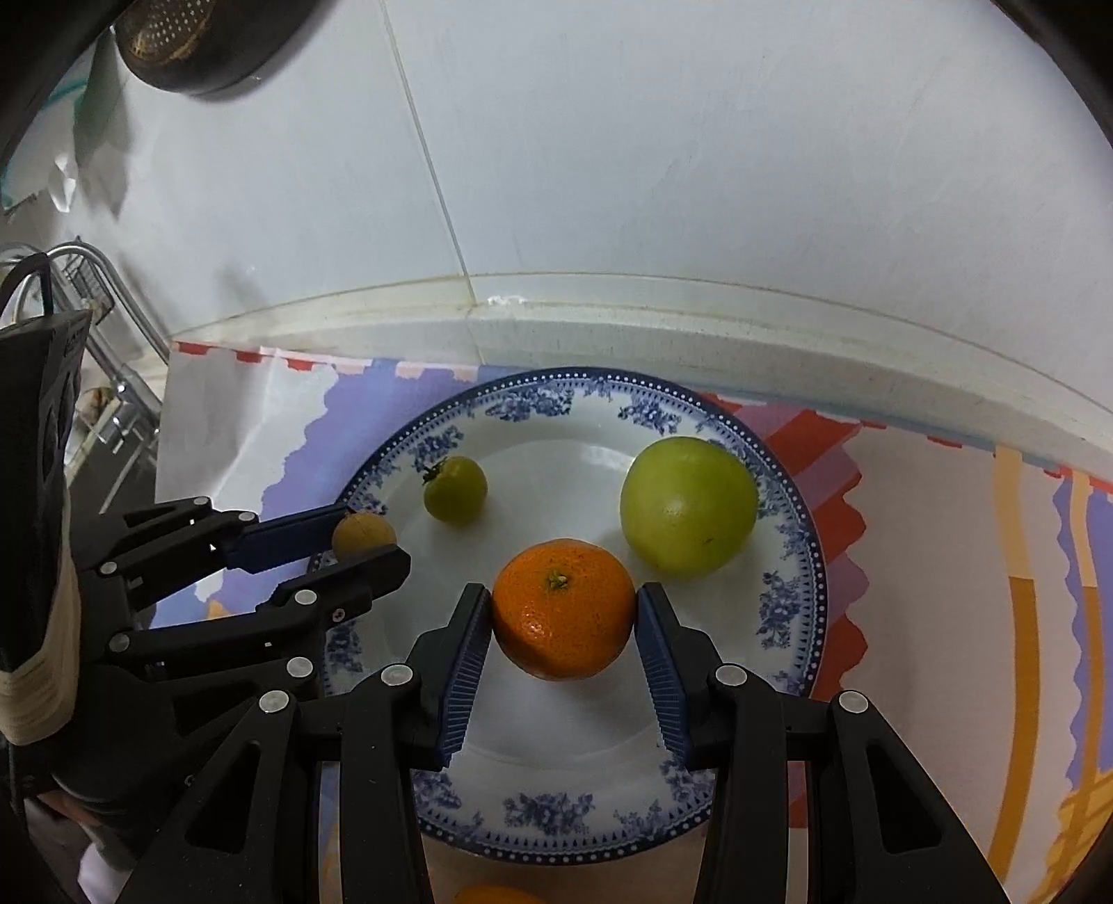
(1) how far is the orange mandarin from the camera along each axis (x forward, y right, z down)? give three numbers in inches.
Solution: (4.0, 0.0, 1.3)
